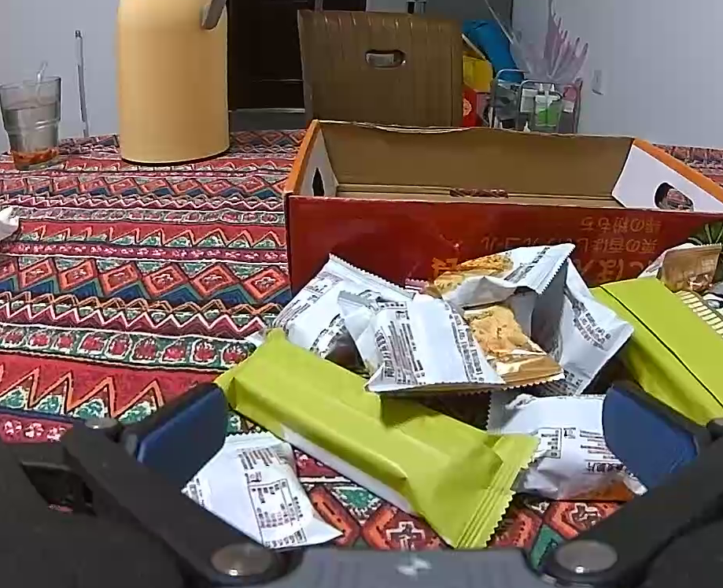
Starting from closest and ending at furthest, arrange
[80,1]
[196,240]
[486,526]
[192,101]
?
[486,526], [196,240], [192,101], [80,1]

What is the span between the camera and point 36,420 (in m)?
0.252

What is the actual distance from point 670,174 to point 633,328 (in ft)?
0.955

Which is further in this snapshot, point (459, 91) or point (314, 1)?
point (314, 1)

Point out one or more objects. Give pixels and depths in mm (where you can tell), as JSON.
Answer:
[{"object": "open orange cardboard box", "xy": [504, 236], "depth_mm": 342}, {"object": "small white packet", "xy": [261, 492], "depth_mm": 207}, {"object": "drinking glass", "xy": [29, 123]}, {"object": "lime-green wafer packet", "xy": [378, 438], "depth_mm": 226}, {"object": "yellow thermos jug", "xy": [174, 40], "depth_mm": 581}, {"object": "patterned tablecloth", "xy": [71, 285], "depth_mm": 376}]

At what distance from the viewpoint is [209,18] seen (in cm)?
57.8

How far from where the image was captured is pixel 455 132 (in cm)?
53.2

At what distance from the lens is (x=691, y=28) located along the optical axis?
1.264 m

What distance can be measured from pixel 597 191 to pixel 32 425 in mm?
530

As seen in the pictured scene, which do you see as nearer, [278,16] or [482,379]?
[482,379]

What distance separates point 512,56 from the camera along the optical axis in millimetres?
2620

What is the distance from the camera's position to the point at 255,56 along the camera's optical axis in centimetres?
452.3

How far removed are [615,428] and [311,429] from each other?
13.6cm

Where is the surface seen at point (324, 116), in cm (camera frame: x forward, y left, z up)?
(122.5, 8.3, 38.0)

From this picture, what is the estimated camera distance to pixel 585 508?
8.45 inches

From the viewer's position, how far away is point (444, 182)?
21.85 inches

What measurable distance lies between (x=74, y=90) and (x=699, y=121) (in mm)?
2665

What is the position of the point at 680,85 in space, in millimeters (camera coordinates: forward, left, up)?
(1359, -865, 559)
